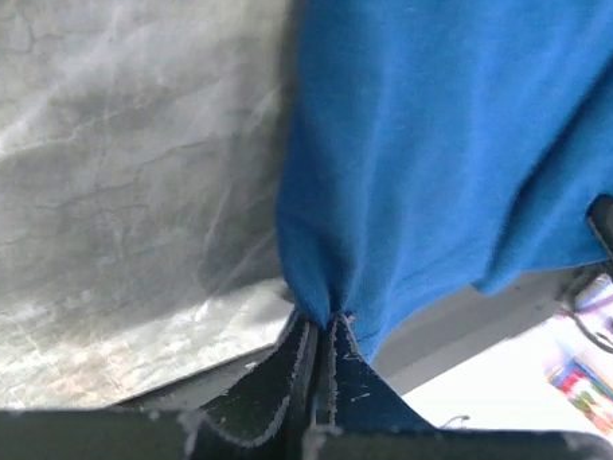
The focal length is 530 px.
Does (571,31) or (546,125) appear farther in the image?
(546,125)

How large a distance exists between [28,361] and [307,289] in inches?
2.70

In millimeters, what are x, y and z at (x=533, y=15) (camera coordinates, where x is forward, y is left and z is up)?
(130, -57, 54)

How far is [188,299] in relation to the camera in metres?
0.144

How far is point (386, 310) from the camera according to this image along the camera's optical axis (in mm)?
180

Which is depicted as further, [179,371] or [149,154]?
[179,371]

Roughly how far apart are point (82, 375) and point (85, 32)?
0.094 m

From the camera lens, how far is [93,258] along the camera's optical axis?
116 millimetres

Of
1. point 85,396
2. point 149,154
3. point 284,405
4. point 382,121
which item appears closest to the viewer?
point 284,405

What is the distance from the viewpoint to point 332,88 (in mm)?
112

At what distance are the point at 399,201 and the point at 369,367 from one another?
0.211 ft

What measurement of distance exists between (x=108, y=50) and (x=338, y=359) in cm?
6.7

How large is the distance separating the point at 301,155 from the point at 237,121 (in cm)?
1.9

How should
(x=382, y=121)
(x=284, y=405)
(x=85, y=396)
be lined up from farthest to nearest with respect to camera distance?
1. (x=85, y=396)
2. (x=382, y=121)
3. (x=284, y=405)

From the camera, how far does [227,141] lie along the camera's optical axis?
114mm

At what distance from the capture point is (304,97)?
0.114m

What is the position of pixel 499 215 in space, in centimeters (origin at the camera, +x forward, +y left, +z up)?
(19.7, -7.4, 0.5)

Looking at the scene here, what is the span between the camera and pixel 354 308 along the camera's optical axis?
0.524 ft

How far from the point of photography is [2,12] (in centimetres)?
7.6

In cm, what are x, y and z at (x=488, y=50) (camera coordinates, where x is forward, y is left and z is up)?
(12.9, -4.5, 4.4)

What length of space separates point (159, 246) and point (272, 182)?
0.030 m

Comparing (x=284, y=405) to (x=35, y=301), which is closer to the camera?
(x=284, y=405)

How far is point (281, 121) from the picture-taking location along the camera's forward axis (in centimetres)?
11.8
